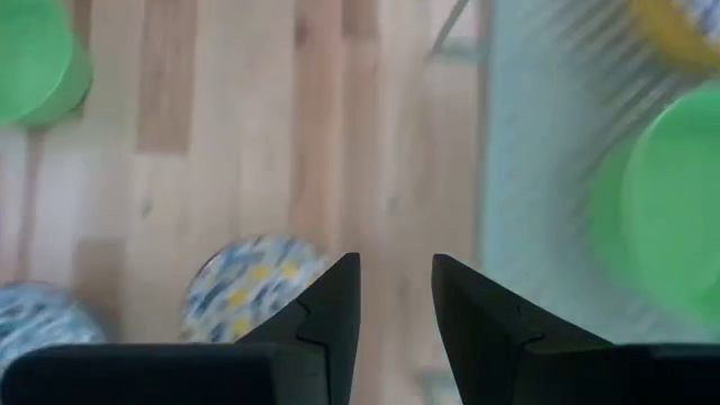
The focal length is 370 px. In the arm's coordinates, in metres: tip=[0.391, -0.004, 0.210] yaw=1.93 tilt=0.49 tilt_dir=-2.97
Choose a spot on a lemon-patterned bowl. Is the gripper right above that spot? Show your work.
Lemon-patterned bowl: at (259, 273)
Where the gripper would land: (348, 256)
Gap right in the picture ≈ -0.075 m
Gap up in the picture ≈ -0.015 m
Picture right, in the arm's axes = (cos(yaw), sin(yaw)) = (cos(1.93), sin(1.93)) = (-0.352, 0.936)
Picture up, in the arm's axes = (-sin(yaw), cos(yaw)) = (-0.936, -0.352)
Move = gap right × picture right + gap up × picture up = -0.075 × (-0.352, 0.936) + (-0.015) × (-0.936, -0.352) = (0.040, -0.065) m
New position = tip + move = (0.391, -0.004) + (0.040, -0.065) = (0.431, -0.069) m
Distance to move = √(0.040² + (-0.065)²) = 0.076 m
Lined up (within 0.02 m)? 0.076 ≥ 0.02, so no
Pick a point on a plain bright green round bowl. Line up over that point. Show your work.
Plain bright green round bowl: at (46, 71)
Where the gripper would land: (348, 256)
Gap right in the picture ≈ -0.263 m
Gap up in the picture ≈ 0.156 m
Picture right, in the arm's axes = (cos(yaw), sin(yaw)) = (cos(1.93), sin(1.93)) = (-0.352, 0.936)
Picture up, in the arm's axes = (-sin(yaw), cos(yaw)) = (-0.936, -0.352)
Move = gap right × picture right + gap up × picture up = -0.263 × (-0.352, 0.936) + 0.156 × (-0.936, -0.352) = (-0.053, -0.301) m
New position = tip + move = (0.391, -0.004) + (-0.053, -0.301) = (0.338, -0.305) m
Distance to move = √((-0.053)² + (-0.301)²) = 0.306 m
Already lined up (within 0.02 m)? 0.306 ≥ 0.02, so no
